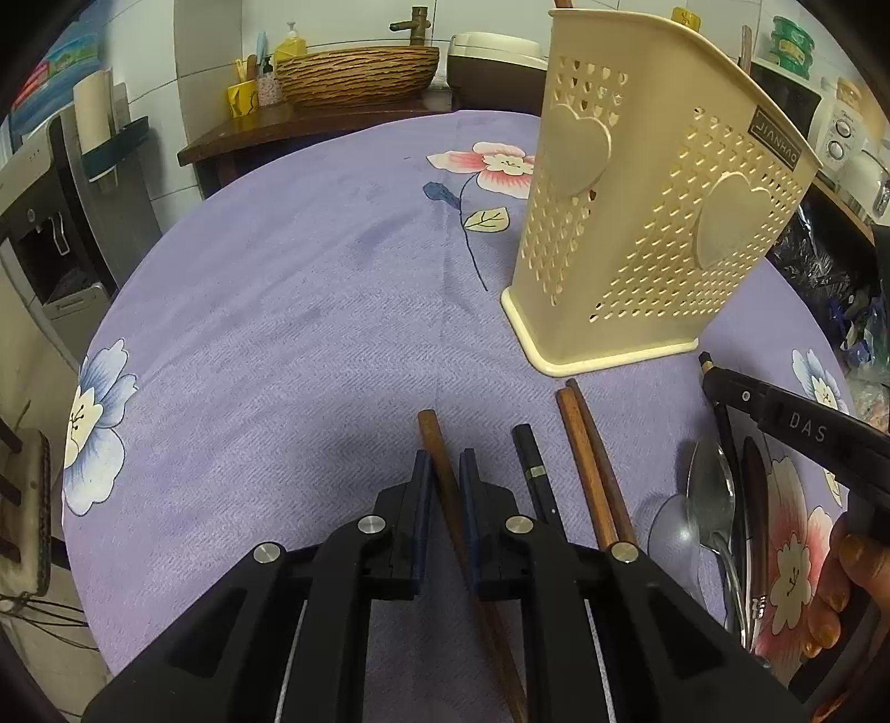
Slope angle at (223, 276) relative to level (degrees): 0
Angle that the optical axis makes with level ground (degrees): 53
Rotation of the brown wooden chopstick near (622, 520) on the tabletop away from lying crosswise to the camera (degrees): 80
